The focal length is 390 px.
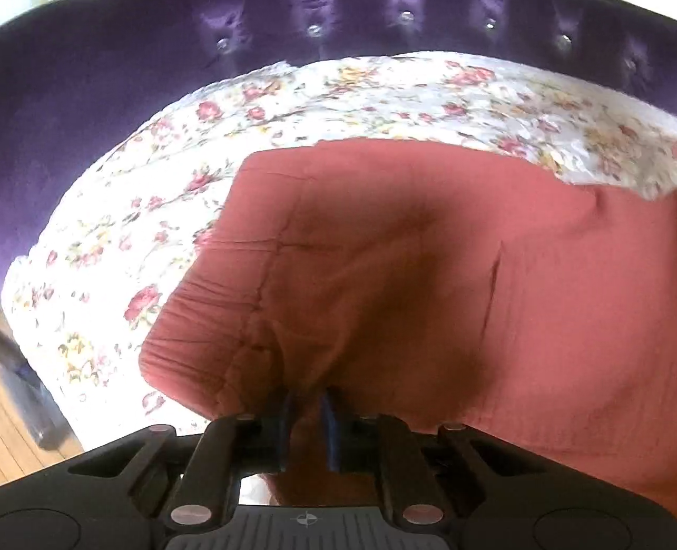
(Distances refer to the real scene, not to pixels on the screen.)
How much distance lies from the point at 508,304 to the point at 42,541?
0.179 m

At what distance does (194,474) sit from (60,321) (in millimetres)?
205

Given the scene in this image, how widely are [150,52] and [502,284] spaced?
0.382 m

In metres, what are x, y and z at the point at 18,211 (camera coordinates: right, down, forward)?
(-0.264, -0.061, 0.246)

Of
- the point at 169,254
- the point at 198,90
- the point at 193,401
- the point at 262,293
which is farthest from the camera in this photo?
the point at 198,90

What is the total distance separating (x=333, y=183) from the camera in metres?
0.203

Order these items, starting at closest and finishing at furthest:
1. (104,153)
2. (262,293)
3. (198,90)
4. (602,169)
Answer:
(262,293)
(602,169)
(104,153)
(198,90)

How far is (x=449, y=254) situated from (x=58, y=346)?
230mm

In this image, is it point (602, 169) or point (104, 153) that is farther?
point (104, 153)

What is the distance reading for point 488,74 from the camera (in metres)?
0.358

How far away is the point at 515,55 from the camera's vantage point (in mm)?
391

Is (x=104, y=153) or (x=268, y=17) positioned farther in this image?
(x=268, y=17)

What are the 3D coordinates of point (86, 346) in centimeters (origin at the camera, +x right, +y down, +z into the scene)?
(-14.8, 3.9, 19.5)

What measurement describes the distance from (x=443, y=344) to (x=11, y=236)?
0.335m

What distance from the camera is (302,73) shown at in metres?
0.357

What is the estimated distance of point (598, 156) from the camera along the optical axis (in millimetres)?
268

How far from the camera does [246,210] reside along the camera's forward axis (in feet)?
0.654

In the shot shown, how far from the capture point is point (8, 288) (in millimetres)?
239

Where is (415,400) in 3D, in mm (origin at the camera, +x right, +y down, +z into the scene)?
(29, 46, 140)

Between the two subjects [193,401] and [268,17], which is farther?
[268,17]

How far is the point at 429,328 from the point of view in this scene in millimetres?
161

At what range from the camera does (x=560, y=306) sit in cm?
16.1

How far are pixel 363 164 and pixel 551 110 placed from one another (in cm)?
24.4
